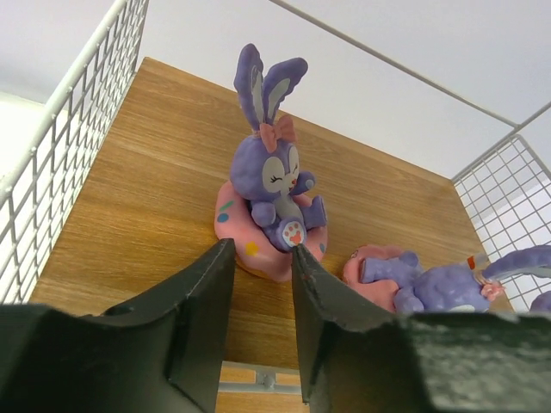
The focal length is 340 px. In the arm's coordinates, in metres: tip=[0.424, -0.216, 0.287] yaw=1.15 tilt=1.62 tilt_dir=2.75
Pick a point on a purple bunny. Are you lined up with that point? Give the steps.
Purple bunny: at (267, 176)
Going straight down, the gripper lands at: (259, 252)
Error right in the picture ≈ -0.009 m (measured parallel to the ground, though from here the point appears right of the landing spot)
Error up in the picture ≈ 0.021 m
Picture right, in the arm's axes = (cos(yaw), sin(yaw)) = (cos(1.15), sin(1.15)) = (0.408, 0.913)
Picture up, in the arm's axes = (-sin(yaw), cos(yaw)) = (-0.913, 0.408)
Move = error right × picture right + error up × picture up = -0.009 × (0.408, 0.913) + 0.021 × (-0.913, 0.408) = (-0.023, 0.000) m
Goal = tip + move = (0.424, -0.216) + (-0.023, 0.000) = (0.401, -0.216) m
Distance to move = √((-0.023)² + 0.000²) = 0.023 m
Lined up (within 0.02 m)? 0.023 ≥ 0.02, so no
